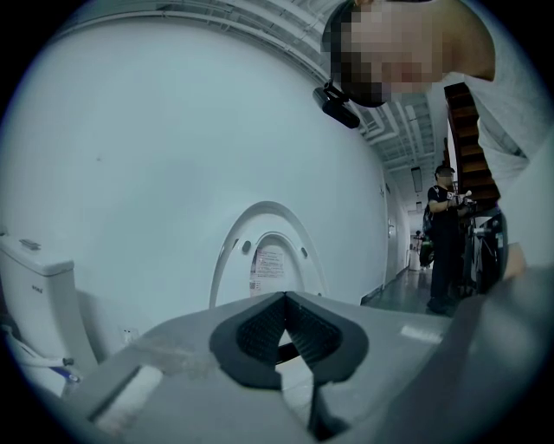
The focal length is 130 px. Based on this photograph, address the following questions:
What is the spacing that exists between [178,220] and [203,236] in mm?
96

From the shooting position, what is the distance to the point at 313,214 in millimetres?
706

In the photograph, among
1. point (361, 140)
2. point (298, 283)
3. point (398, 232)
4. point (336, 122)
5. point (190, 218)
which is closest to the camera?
point (190, 218)

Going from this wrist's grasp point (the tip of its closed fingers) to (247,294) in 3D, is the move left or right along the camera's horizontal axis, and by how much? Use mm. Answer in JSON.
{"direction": "left", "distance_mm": 91}

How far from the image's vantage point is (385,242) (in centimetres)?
161.8

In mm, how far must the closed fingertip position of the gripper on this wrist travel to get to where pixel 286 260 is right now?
390

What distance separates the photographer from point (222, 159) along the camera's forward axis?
44.8 cm

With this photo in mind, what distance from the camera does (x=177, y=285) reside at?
1.090 ft

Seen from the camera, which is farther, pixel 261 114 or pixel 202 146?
pixel 261 114

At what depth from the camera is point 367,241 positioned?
1.157 metres

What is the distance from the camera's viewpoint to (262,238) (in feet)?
1.396

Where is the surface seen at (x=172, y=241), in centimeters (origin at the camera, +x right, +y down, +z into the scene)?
(-33.5, 5.2, 33.9)

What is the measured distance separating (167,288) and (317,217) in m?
0.744

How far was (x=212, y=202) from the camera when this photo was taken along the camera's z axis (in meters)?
0.420

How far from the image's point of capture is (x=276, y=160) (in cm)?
59.4

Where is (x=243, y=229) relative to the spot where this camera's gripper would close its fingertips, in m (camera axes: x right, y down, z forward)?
(-0.125, -0.039, 0.305)

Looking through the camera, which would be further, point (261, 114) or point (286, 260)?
point (261, 114)

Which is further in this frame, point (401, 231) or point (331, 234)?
point (401, 231)

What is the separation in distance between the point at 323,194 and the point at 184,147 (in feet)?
2.438

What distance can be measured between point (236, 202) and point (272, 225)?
0.523 feet

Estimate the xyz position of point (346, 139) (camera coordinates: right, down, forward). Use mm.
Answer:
(702, -899, 1134)

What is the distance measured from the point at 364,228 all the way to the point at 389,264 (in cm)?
137.3

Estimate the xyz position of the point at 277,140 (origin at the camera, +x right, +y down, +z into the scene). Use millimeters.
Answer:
(-12, -436, 608)

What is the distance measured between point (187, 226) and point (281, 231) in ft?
1.060

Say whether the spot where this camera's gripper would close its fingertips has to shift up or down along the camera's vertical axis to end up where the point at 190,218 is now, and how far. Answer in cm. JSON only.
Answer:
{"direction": "up", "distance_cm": 7.5}

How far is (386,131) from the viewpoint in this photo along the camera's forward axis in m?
1.344

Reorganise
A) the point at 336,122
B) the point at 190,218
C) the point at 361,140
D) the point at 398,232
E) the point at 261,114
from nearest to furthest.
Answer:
the point at 190,218
the point at 261,114
the point at 336,122
the point at 361,140
the point at 398,232
